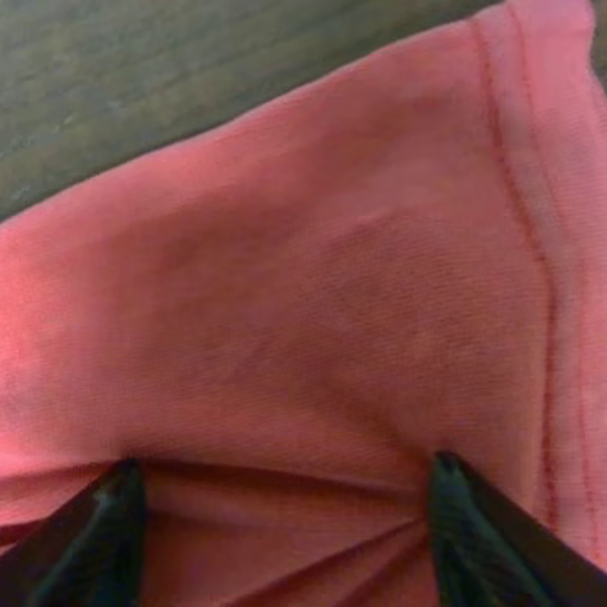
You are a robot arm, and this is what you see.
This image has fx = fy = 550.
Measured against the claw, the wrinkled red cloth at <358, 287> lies right.
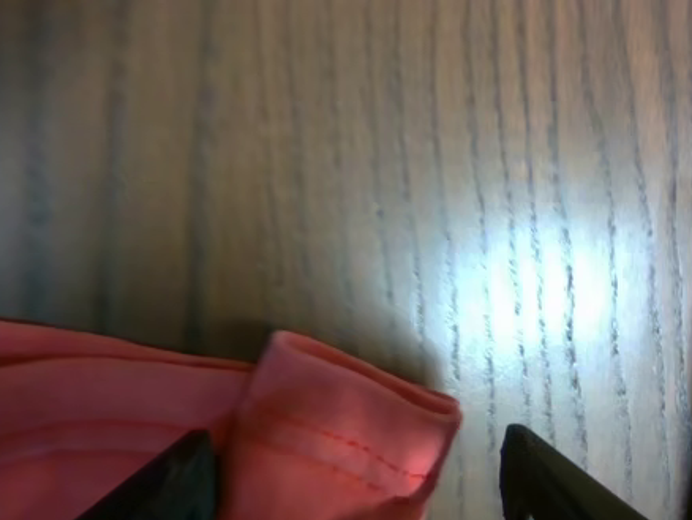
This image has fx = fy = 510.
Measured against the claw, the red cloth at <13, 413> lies left.
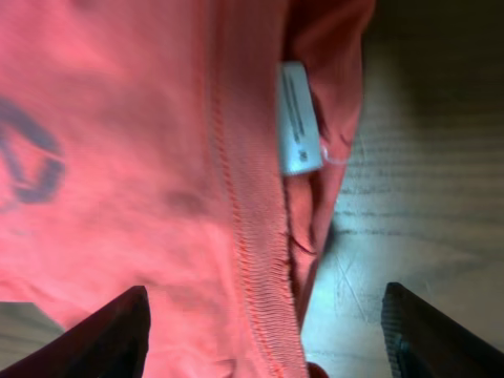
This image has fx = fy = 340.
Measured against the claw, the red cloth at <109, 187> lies left.
